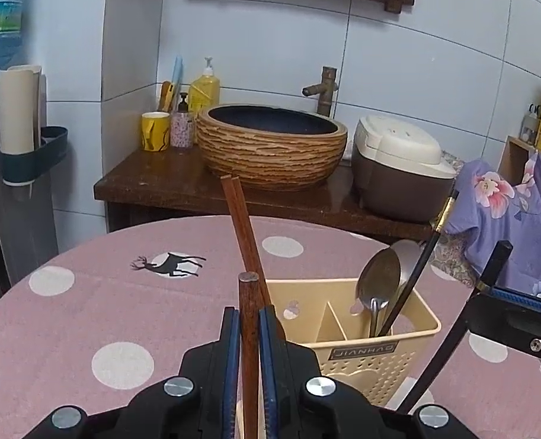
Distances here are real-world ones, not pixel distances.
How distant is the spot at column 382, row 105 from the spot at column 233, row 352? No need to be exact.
117 cm.
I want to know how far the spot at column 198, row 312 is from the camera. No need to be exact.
45 cm.
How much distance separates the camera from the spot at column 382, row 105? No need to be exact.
113 cm.
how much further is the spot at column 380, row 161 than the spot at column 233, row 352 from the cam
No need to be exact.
63 cm.
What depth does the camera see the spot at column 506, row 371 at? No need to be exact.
40 cm.
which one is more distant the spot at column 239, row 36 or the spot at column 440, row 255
The spot at column 239, row 36.
